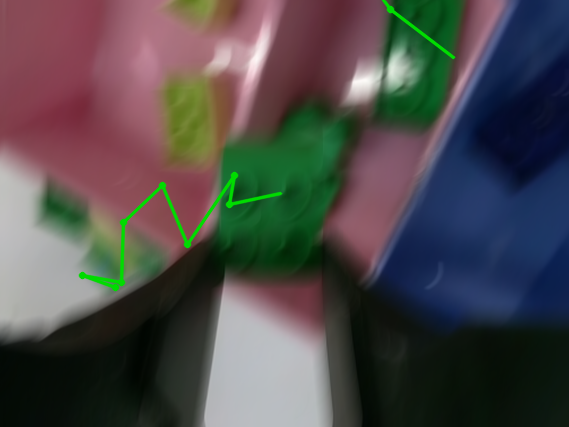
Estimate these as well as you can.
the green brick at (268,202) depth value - 13.3 cm
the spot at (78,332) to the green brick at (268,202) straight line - 7.3 cm
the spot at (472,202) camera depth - 21.7 cm
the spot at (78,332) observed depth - 7.0 cm
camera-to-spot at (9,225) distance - 37.6 cm
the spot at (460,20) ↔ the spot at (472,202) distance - 8.5 cm
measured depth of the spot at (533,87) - 18.4 cm
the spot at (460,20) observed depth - 19.0 cm
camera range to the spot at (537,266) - 21.4 cm
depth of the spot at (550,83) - 18.1 cm
